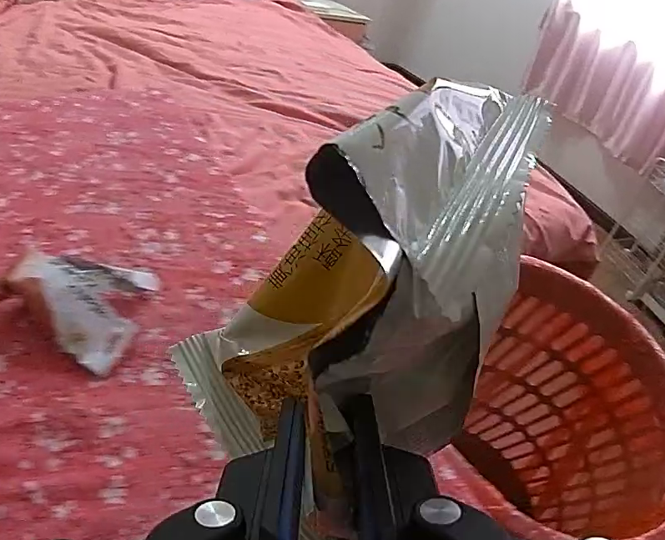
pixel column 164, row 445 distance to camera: 0.209 meters
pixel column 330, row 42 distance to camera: 1.755 meters
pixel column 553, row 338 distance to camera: 0.457 meters
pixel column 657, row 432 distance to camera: 0.365 meters
